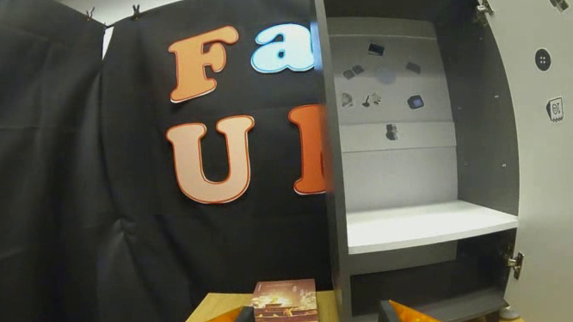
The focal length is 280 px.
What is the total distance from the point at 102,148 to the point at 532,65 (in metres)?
1.250

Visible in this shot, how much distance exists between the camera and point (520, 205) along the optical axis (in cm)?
37.4

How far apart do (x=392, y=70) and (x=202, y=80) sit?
2.130 ft

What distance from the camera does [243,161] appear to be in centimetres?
91.7

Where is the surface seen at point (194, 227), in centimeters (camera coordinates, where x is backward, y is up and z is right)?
(-94.5, -26.5, -34.1)

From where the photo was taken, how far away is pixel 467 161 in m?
0.614

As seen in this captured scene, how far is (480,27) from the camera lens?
0.440 meters

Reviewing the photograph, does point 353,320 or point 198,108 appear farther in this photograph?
point 198,108

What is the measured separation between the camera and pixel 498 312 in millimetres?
374

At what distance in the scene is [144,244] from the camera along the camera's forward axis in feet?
3.027

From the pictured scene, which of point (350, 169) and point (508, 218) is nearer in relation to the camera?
point (508, 218)

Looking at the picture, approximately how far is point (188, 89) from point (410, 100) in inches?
29.53

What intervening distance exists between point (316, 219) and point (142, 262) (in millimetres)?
698

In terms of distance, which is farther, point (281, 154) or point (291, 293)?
point (281, 154)

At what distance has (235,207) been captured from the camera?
920 millimetres

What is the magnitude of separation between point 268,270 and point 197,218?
327 millimetres

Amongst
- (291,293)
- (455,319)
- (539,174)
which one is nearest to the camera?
(539,174)

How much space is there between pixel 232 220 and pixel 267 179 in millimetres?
203

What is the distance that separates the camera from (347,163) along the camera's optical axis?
70.9cm

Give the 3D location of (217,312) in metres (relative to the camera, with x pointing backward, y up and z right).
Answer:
(-0.758, -0.547, -0.242)

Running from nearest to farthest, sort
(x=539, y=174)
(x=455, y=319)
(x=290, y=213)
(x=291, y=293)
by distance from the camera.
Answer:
(x=539, y=174), (x=455, y=319), (x=291, y=293), (x=290, y=213)

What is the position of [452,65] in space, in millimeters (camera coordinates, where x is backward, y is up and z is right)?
(-628, 313, 443)

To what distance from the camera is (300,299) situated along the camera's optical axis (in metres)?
0.622
